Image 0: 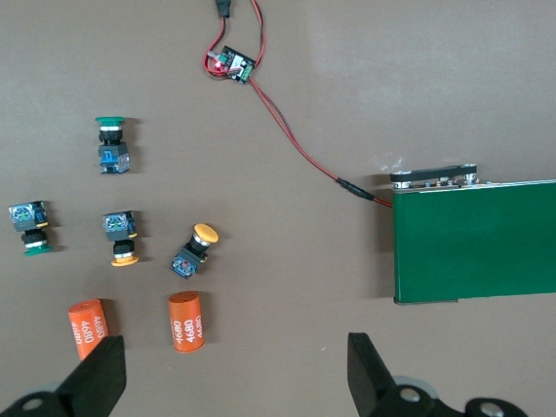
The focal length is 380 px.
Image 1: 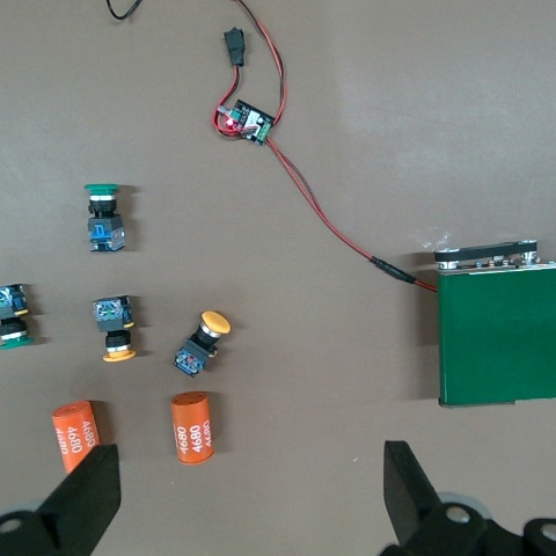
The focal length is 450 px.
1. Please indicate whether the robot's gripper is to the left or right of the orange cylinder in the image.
right
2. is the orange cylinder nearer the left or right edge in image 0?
left
